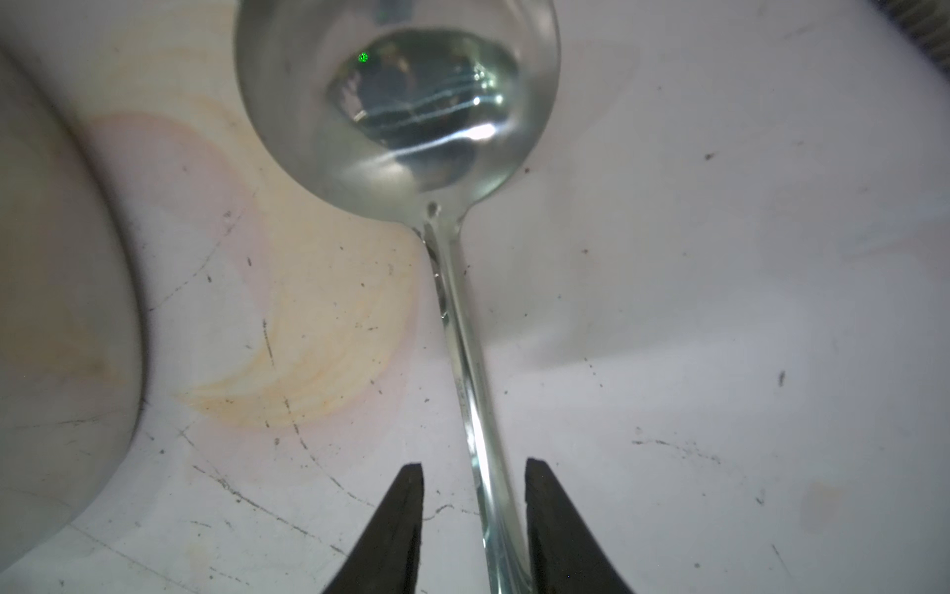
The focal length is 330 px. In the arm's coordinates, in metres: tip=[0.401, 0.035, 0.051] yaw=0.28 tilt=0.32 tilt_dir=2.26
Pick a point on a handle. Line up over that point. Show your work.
Handle: pixel (506, 555)
Going straight down, the gripper lands at: (484, 415)
Gap right in the image ~ 0.011 m
Gap up in the image ~ -0.060 m
Image right, in the arm's axes = (cos(yaw), sin(yaw)) = (cos(0.28), sin(0.28)) = (0.961, 0.276)
Image up, in the arm's axes = (-sin(yaw), cos(yaw)) = (-0.276, 0.961)
Move = gap right * image right + gap up * image up = 0.011 * (0.961, 0.276) + (-0.060) * (-0.276, 0.961) = (0.027, -0.055) m
Goal = tip + move = (0.401, 0.035) + (0.027, -0.055) = (0.428, -0.020) m
Length of the move = sqrt(0.027**2 + (-0.055)**2) = 0.061 m
Lined up before the move (within 0.02 m)? 0.061 >= 0.02, so no
